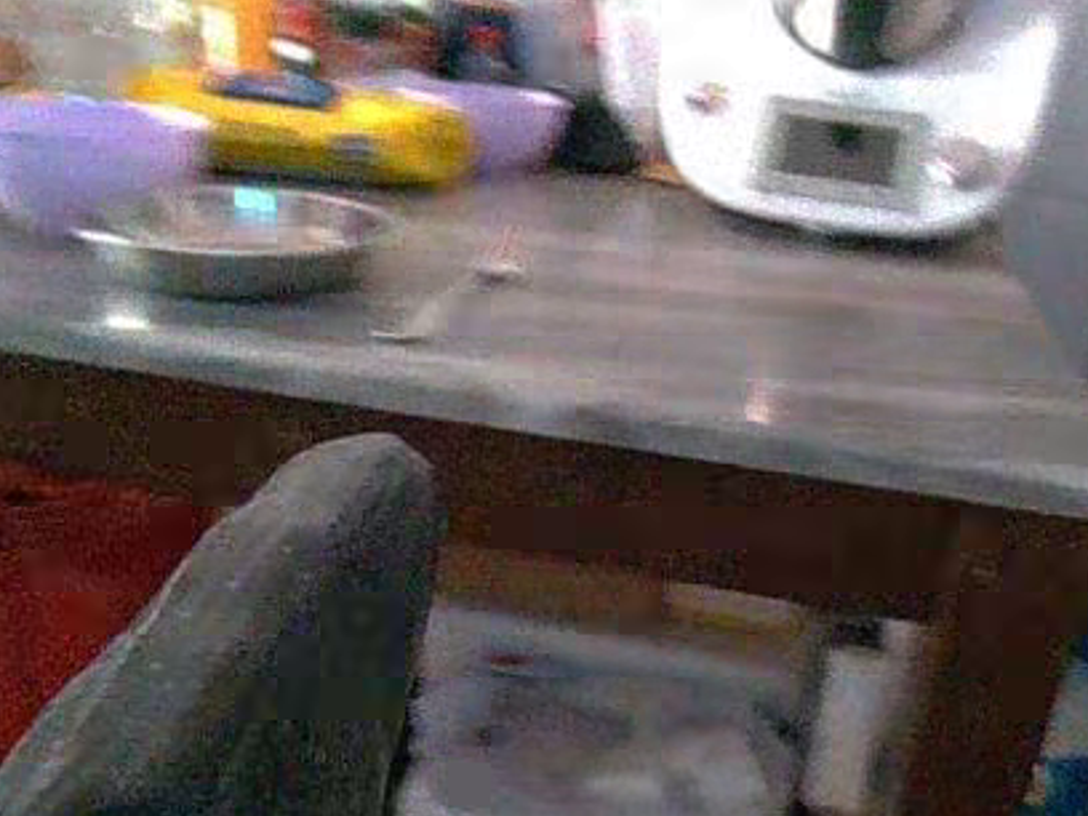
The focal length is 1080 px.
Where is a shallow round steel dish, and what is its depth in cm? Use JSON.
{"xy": [278, 225], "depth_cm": 61.5}
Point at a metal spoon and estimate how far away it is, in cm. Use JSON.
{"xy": [497, 265], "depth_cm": 62.2}
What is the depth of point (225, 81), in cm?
81.2
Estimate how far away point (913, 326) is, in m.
0.60
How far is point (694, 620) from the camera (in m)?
1.06
